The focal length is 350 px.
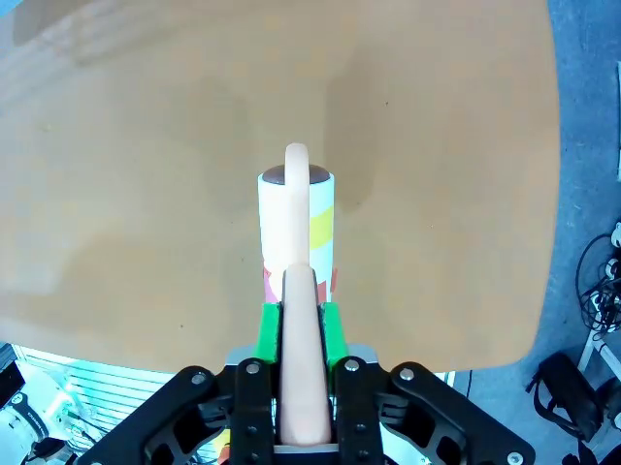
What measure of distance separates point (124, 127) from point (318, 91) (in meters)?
0.223

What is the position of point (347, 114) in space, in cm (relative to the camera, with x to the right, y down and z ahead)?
(3.6, -12.1, 32.8)

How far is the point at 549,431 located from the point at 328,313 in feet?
7.298

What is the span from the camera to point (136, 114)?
0.345 metres

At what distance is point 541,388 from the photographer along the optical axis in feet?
4.552

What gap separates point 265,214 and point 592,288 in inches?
63.26

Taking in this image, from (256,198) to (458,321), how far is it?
277 mm

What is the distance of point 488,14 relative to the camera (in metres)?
0.274

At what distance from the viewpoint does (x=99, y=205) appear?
1.271ft

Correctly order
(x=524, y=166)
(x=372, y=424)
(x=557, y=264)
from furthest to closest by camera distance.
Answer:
(x=557, y=264)
(x=524, y=166)
(x=372, y=424)

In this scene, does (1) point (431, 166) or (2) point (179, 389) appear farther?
(1) point (431, 166)

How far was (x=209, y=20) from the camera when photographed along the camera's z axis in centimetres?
30.4

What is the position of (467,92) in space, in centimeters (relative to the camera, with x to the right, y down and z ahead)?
(15.6, -14.6, 30.7)

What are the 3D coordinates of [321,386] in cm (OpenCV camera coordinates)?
(0.3, 4.8, 10.8)

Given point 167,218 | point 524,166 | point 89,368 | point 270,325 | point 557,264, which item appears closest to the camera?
point 270,325

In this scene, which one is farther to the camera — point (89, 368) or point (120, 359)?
point (89, 368)

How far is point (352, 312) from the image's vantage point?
402 mm

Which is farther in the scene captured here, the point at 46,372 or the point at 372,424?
the point at 46,372

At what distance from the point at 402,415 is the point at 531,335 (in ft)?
1.318

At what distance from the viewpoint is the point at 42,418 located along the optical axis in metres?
0.567

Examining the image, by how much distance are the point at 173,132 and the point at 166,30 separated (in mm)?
116

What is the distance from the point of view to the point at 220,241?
0.387 metres

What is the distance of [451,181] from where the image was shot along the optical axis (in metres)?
0.340
